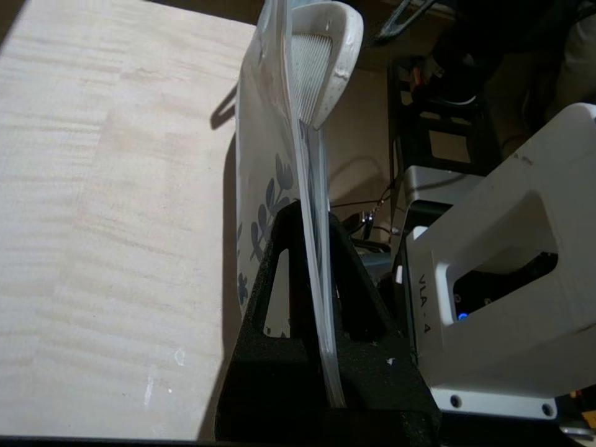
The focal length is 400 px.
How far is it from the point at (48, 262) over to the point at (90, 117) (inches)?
4.2 inches

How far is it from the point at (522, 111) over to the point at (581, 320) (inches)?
67.8 inches

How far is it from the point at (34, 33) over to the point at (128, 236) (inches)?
7.2 inches

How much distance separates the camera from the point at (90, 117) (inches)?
10.5 inches

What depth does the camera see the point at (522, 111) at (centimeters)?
171.2 centimeters

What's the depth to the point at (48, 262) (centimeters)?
21.4 centimeters

